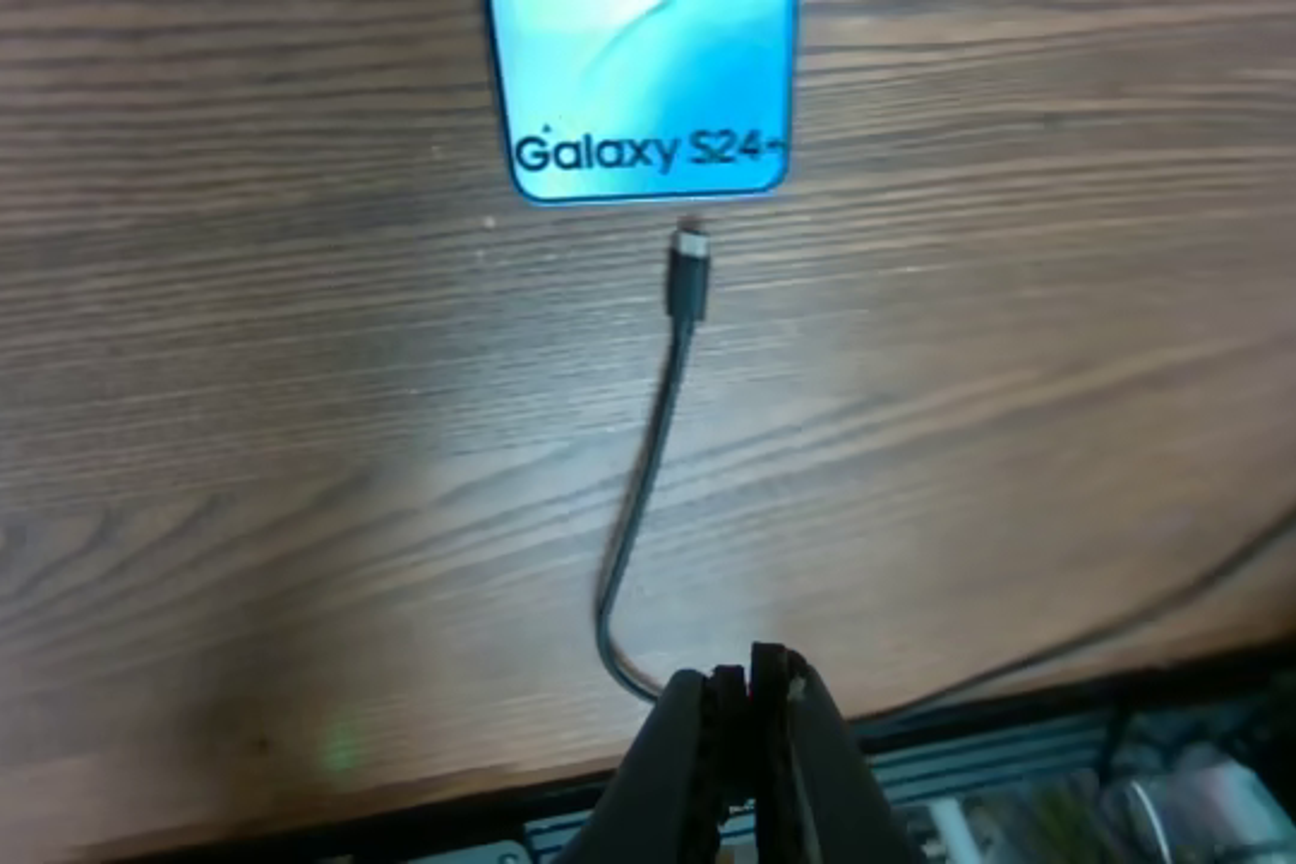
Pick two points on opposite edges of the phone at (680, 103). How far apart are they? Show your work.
Physical size ≈ 7.4 cm
Edges: (498, 103), (793, 103)
Apparent size = 793 − 498 = 295 px
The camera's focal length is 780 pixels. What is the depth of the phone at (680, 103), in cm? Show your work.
Distance from the camera = focal length × physical size ÷ apparent size = 780 × 7.4 ÷ 295 = 19.6 cm
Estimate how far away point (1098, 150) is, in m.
0.231
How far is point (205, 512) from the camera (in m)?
0.259
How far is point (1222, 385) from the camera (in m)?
0.297
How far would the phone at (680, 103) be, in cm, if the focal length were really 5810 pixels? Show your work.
Distance from the camera = focal length × physical size ÷ apparent size = 5810 × 7.4 ÷ 295 = 145.7 cm
